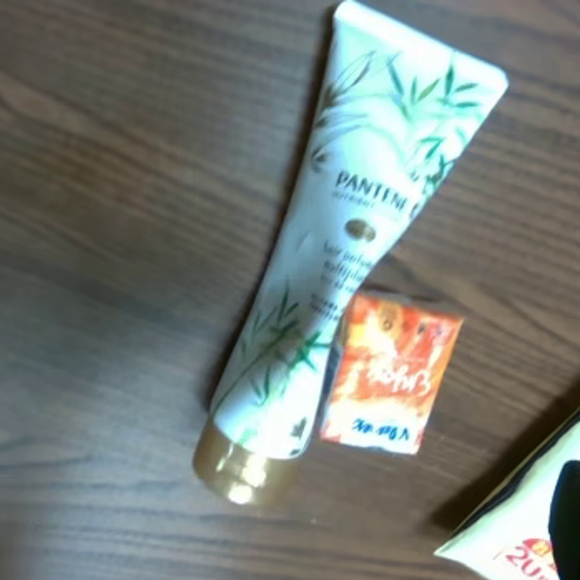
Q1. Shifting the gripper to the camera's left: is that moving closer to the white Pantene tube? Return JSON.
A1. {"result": "no"}

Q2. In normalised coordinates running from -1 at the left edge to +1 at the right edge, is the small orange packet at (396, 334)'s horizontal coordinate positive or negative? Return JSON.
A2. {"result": "positive"}

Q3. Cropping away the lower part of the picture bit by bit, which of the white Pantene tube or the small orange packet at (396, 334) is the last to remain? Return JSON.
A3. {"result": "the white Pantene tube"}

